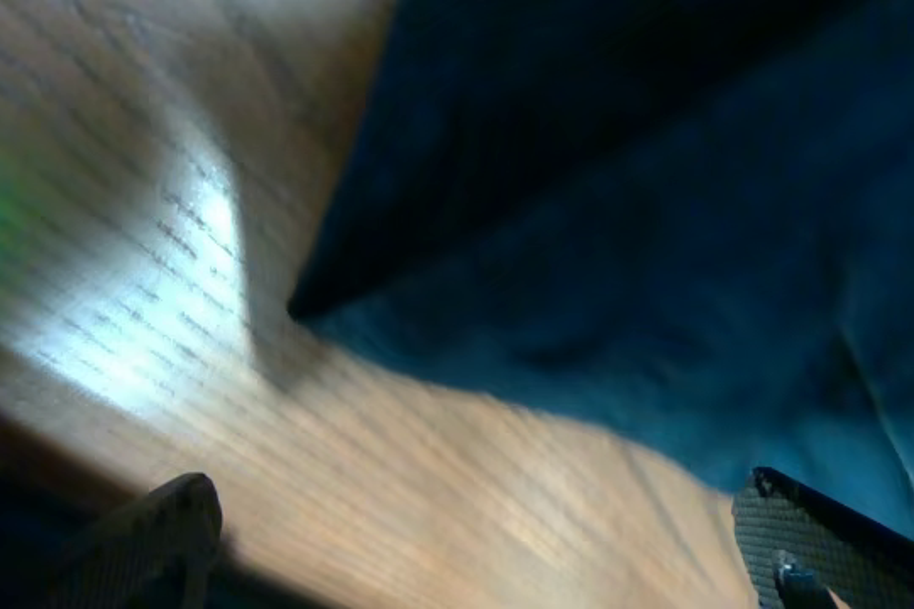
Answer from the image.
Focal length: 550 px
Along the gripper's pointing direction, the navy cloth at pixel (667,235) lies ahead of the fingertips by 0.010 m.
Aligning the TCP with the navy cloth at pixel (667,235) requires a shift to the right.
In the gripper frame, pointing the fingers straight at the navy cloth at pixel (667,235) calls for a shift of 0.030 m to the right and 0.045 m up.
